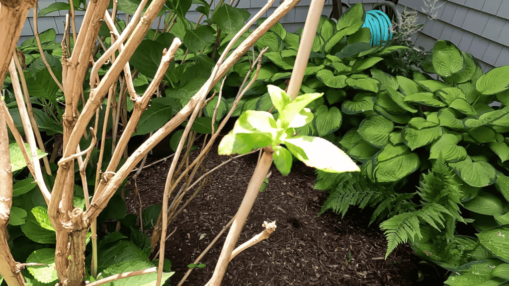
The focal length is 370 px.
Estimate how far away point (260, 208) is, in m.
1.695
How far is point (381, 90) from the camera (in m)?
1.922
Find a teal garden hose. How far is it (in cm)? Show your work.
Pixel: (378, 26)
Edges: (373, 10), (382, 40)
Apparent size = √((382 - 373)² + (40 - 10)²) = 31 px
Actual size ≈ 24.0 cm
Depth = focal length × actual size / apparent size = 370 × 24.0 / 31 = 286.5 cm
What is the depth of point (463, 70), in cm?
196.8
